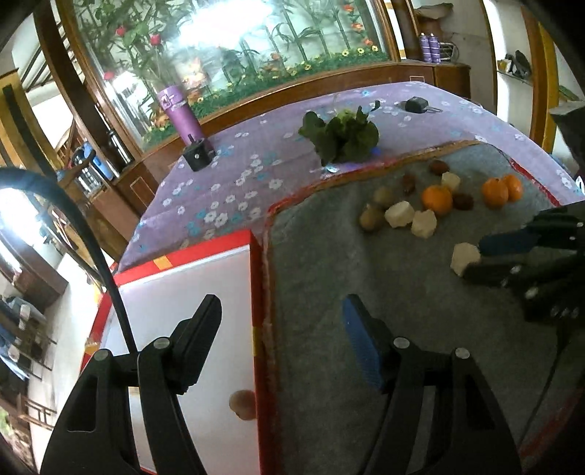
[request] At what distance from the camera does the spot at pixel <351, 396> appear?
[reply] Maybe 11 centimeters.
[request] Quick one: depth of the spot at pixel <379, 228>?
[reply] Estimated at 21 centimeters.
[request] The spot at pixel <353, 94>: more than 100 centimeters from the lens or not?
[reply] nope
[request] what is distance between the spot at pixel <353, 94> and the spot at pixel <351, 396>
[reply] Close to 67 centimeters.
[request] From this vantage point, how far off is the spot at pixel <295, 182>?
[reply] Somewhere near 32 centimeters.
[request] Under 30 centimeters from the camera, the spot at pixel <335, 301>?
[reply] yep
